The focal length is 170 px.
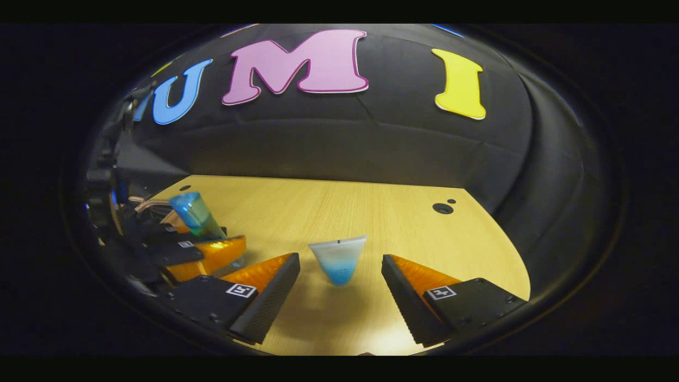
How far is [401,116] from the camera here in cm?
34.5

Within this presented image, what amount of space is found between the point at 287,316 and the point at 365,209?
274 mm

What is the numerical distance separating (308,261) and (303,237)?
2.36 inches

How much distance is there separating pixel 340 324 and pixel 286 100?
0.50 m

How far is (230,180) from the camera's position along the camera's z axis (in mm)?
495

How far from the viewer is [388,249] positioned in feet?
0.75

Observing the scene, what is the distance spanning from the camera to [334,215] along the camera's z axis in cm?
32.1

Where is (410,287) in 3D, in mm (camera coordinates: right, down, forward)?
(46, 70, 80)

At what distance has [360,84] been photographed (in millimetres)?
298

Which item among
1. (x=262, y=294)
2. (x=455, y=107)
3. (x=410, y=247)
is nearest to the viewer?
(x=262, y=294)

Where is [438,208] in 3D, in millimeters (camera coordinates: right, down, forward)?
(236, 43, 337)

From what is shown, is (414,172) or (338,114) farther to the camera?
(414,172)

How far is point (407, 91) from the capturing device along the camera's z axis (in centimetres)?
29.4

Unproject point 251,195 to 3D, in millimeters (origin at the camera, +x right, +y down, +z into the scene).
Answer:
(-234, 10, 392)

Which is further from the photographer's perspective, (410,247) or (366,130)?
(366,130)

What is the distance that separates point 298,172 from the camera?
19.45 inches

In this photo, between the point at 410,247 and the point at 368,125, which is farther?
the point at 368,125

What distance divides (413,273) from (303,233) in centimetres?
20.6

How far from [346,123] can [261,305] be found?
0.41 metres

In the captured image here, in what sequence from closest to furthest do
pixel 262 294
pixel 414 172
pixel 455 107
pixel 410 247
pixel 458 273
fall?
1. pixel 262 294
2. pixel 458 273
3. pixel 410 247
4. pixel 455 107
5. pixel 414 172

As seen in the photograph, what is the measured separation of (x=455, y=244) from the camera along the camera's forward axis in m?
0.22

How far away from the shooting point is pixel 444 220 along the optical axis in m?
0.29

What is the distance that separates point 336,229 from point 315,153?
0.851ft
